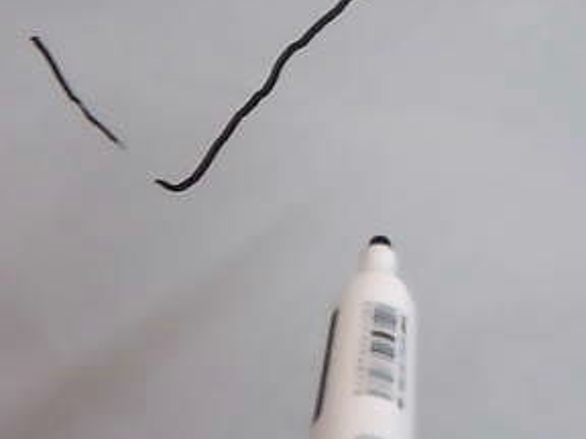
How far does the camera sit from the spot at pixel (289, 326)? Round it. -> around 32 centimeters
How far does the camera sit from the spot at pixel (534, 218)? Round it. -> around 28 centimeters
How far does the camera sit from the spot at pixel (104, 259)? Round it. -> around 33 centimeters
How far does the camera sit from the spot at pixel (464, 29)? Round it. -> around 26 centimeters
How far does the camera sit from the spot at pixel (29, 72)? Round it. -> around 31 centimeters
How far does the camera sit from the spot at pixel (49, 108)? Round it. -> around 32 centimeters
